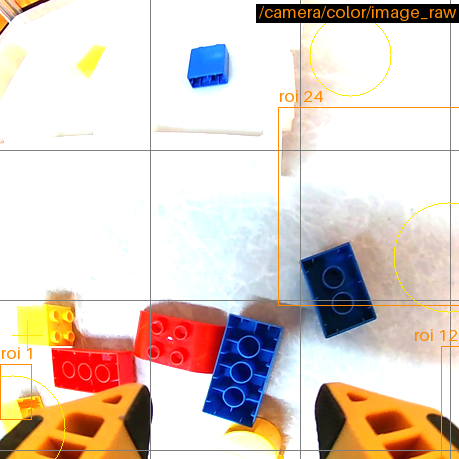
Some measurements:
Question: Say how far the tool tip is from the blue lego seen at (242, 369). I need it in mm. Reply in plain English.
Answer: That's about 95 mm.

